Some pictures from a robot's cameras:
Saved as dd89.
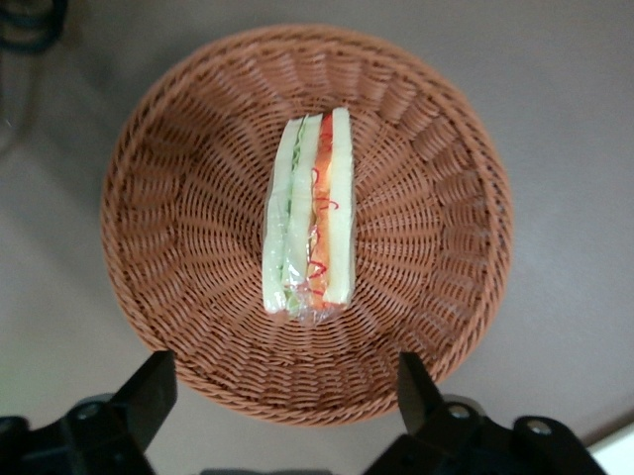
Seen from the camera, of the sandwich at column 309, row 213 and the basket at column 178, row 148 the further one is the basket.
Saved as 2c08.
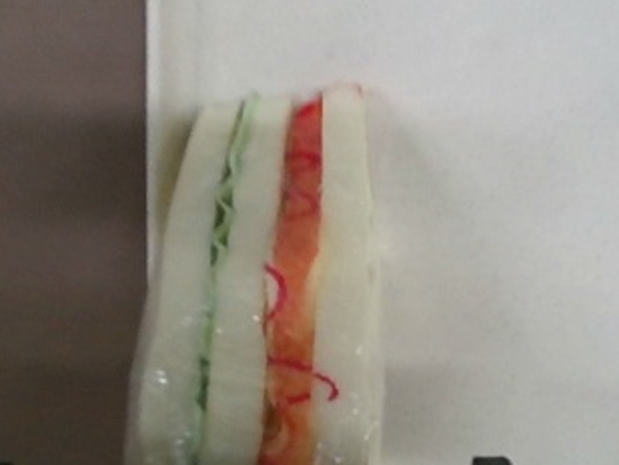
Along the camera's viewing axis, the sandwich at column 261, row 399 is 0.15 m out.
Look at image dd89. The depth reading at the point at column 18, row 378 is 0.37 m.
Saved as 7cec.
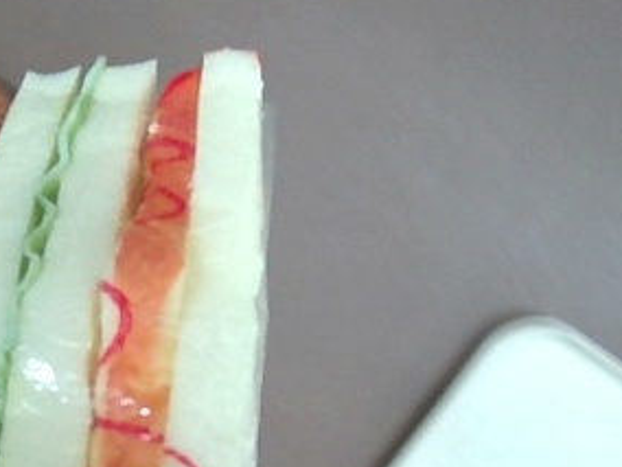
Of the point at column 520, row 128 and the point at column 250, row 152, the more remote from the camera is the point at column 520, row 128.
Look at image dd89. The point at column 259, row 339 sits 0.33 m from the camera.
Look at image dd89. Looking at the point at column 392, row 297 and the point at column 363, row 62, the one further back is the point at column 392, row 297.
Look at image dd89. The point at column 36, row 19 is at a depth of 0.30 m.
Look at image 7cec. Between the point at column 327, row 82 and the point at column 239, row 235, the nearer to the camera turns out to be the point at column 239, row 235.
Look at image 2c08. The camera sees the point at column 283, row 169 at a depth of 0.19 m.
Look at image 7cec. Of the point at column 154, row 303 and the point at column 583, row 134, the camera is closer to the point at column 154, row 303.
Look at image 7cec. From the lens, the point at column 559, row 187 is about 0.46 m away.
